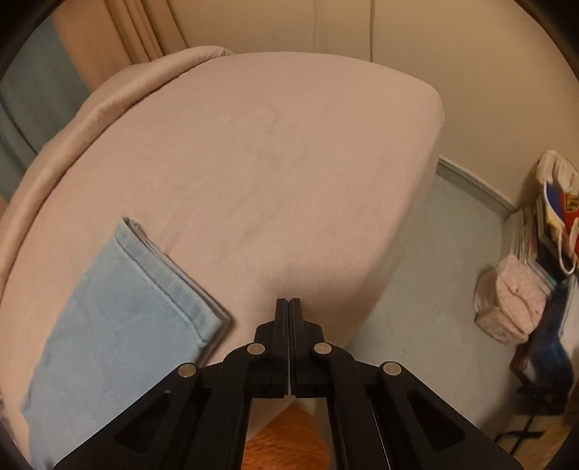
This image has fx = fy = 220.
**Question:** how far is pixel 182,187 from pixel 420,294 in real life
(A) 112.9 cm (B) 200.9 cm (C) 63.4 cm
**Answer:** (C)

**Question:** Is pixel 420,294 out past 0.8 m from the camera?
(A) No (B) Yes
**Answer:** (A)

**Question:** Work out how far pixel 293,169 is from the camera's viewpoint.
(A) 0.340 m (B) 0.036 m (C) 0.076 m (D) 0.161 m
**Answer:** (D)

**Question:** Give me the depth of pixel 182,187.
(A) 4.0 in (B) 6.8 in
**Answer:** (B)

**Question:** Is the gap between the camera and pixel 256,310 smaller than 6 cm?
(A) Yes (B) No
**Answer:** (B)

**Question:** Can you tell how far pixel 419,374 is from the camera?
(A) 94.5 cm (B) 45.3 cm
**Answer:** (B)

